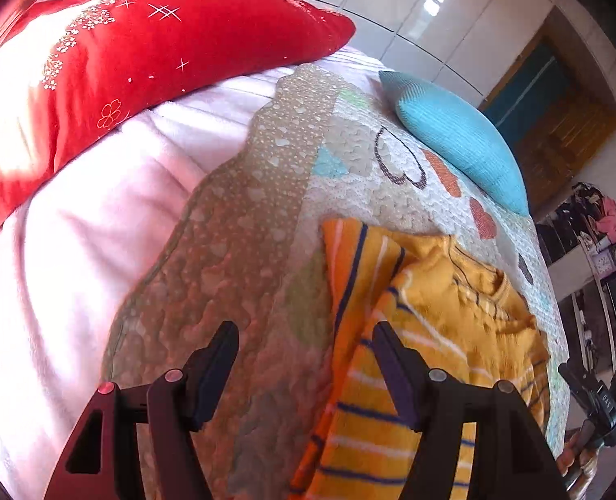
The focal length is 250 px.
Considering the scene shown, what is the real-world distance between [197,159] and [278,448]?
252 millimetres

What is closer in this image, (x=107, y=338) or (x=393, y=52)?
(x=107, y=338)

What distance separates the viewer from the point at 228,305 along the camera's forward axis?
6.32 inches

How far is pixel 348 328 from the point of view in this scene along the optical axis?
0.519ft

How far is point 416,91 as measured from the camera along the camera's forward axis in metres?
0.373

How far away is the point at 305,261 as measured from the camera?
20.6 centimetres

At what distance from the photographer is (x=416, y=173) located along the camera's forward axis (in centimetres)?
36.2

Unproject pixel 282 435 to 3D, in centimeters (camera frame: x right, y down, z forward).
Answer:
(-1.6, 12.1, 12.9)

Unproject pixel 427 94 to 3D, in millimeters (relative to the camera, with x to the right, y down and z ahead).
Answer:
(226, -298, 370)

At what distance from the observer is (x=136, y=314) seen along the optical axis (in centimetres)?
12.8

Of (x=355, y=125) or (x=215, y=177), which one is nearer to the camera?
(x=215, y=177)

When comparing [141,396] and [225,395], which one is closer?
[141,396]

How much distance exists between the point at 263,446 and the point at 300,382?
0.053 m

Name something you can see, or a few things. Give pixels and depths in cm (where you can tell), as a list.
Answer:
- quilt [248, 231]: 19.5 cm
- pale pink blanket [86, 251]
- sweater [452, 312]: 19.7 cm

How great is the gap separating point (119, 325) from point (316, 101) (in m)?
0.391

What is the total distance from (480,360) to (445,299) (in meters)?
0.072

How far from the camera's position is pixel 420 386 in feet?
0.215

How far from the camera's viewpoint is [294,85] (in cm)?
36.2
